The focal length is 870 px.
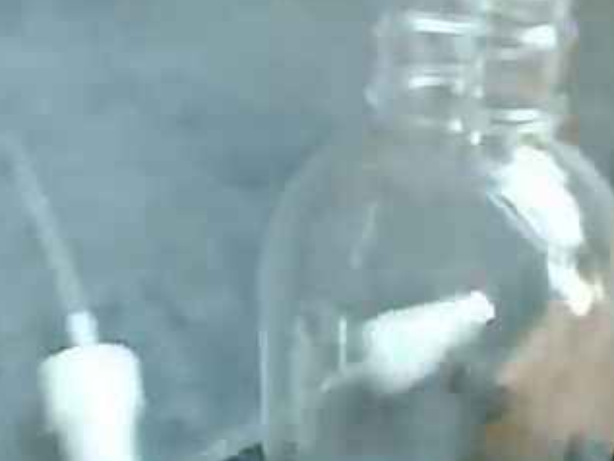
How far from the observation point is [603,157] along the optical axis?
0.307m

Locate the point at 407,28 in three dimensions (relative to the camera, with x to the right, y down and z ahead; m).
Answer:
(0.037, -0.073, 0.322)

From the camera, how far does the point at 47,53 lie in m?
0.321

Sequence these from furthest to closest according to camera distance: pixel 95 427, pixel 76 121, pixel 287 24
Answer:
pixel 287 24, pixel 76 121, pixel 95 427

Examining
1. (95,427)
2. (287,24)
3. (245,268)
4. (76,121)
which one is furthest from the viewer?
(287,24)

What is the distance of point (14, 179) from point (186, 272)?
62mm

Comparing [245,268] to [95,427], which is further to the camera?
[245,268]

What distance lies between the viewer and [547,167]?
0.270 m

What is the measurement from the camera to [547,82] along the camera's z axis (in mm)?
313

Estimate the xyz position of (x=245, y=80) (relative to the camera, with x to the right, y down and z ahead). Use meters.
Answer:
(-0.021, -0.052, 0.319)

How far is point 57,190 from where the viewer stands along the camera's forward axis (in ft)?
0.945

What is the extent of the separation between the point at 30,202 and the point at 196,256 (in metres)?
0.053

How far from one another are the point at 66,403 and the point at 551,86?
0.642ft

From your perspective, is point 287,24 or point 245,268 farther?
point 287,24

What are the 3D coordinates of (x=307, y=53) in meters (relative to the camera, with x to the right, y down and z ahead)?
(0.001, -0.064, 0.328)

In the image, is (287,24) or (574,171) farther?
(287,24)

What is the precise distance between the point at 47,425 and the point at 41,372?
1.6cm

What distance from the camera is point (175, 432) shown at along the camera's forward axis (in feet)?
0.797

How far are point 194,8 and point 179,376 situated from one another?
0.148m

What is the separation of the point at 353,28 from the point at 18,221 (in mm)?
139

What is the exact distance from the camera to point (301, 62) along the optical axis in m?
0.326

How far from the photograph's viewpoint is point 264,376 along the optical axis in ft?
0.830

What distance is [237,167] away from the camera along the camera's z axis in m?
0.297
